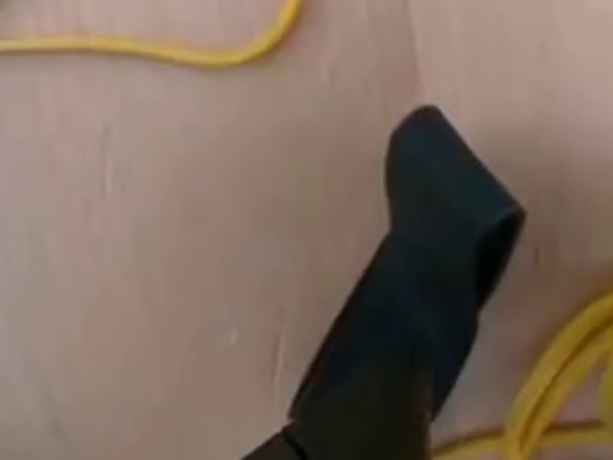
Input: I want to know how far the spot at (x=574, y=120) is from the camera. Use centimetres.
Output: 11.4 cm
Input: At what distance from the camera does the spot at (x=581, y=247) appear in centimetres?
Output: 11.8 cm
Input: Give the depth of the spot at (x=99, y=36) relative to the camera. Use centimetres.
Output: 12.6 cm
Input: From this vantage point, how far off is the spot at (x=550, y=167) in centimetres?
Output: 11.6 cm
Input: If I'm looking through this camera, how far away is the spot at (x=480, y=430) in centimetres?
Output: 12.6 cm
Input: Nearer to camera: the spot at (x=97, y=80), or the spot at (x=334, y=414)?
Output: The spot at (x=334, y=414)
